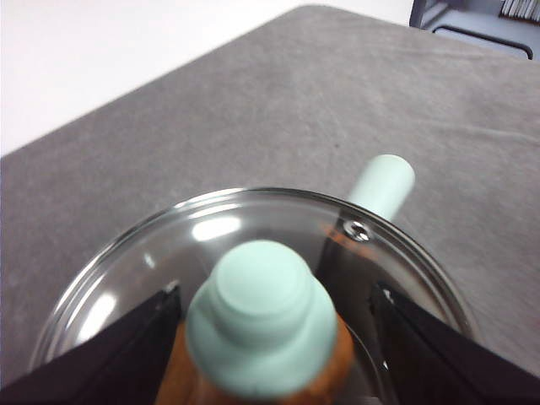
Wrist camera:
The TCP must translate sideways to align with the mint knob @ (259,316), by 6 mm to the left.
